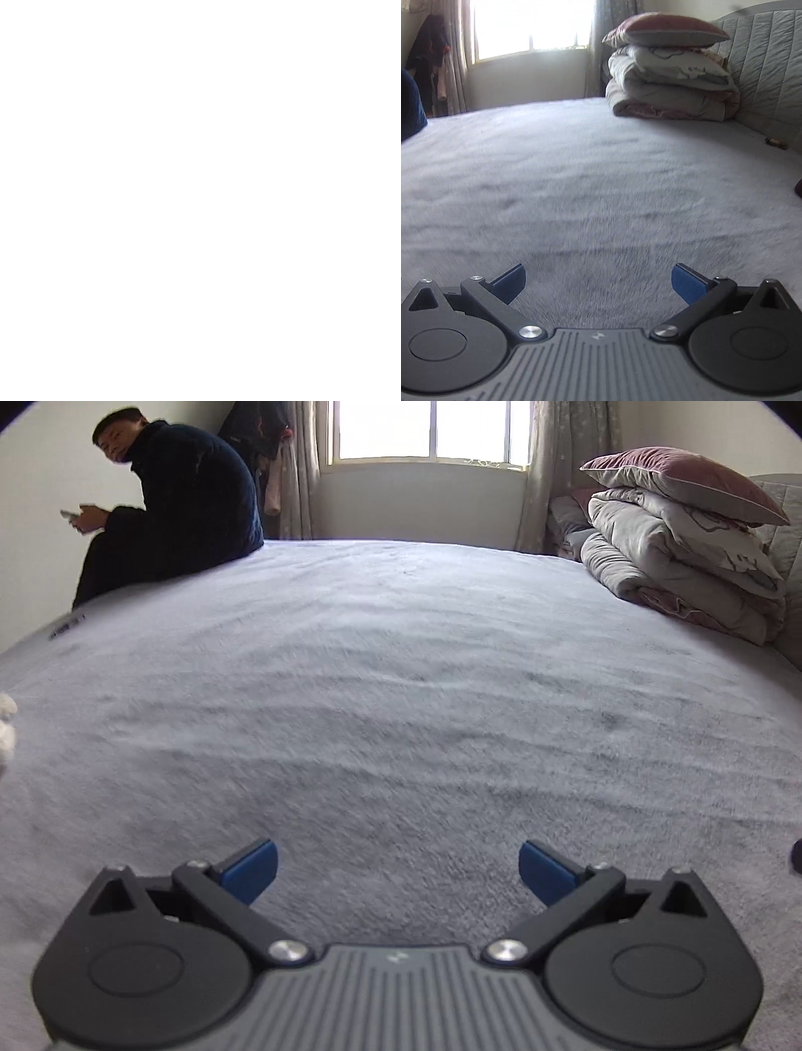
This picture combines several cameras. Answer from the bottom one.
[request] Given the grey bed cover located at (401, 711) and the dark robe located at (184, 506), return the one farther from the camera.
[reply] The dark robe is farther.
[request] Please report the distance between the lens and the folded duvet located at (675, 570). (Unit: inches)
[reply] I'd estimate 23.9 in.
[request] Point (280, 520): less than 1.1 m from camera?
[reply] No
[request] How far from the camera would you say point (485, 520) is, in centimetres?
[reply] 204.0 cm from the camera.
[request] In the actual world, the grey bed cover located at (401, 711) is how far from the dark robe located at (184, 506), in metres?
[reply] Straight line: 1.102 m.
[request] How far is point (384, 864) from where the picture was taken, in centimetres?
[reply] 16.3 cm from the camera.
